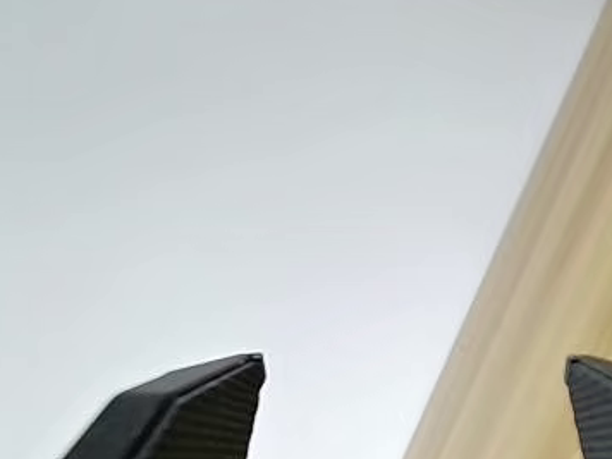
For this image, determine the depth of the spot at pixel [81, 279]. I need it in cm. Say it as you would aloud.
fifty-six centimetres

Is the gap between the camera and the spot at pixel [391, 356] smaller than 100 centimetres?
yes

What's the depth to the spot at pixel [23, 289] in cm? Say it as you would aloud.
fifty-six centimetres

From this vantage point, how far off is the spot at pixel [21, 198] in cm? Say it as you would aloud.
fifty-seven centimetres

